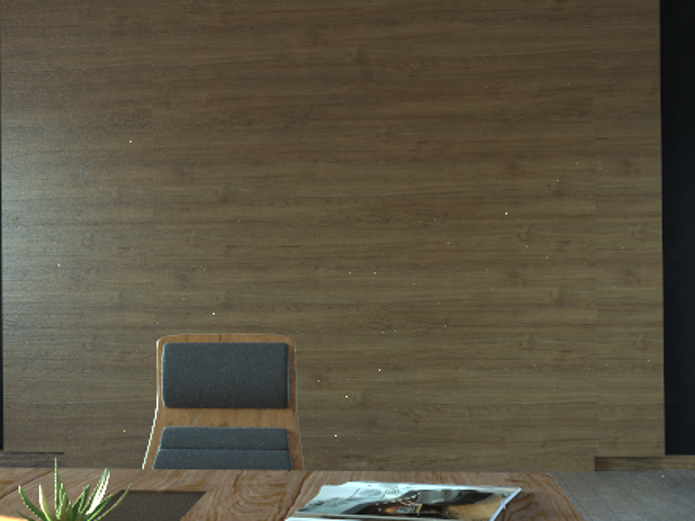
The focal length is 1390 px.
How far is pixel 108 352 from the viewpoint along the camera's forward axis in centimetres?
939

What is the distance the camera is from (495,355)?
30.5ft

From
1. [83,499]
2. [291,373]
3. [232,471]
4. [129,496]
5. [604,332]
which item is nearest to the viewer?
[83,499]

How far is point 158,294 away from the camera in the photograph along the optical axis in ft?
30.8

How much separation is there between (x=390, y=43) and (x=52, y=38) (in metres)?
2.32

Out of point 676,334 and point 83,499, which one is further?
point 676,334

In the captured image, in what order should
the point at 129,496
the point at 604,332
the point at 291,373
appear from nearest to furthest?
1. the point at 129,496
2. the point at 291,373
3. the point at 604,332

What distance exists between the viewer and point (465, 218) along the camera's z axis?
9308 millimetres

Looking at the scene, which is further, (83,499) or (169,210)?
(169,210)

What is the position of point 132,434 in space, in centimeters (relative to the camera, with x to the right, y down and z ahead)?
(-147, 119, 937)

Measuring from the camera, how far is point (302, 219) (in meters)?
9.35

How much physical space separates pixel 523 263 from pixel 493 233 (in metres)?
0.28

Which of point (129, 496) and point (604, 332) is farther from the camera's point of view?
point (604, 332)

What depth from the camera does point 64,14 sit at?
9.43 meters

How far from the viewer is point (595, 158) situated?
30.4 feet

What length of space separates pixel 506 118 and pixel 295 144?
4.61ft

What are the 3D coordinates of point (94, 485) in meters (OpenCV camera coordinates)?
(-0.59, 0.53, 3.19)

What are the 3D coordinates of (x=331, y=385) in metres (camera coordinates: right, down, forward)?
(-0.11, 0.84, 9.33)

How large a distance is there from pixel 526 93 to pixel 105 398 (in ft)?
11.5

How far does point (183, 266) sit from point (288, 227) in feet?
2.50

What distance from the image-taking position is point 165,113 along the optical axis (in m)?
9.40

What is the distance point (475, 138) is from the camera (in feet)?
30.5

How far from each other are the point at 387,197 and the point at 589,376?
1.76 m
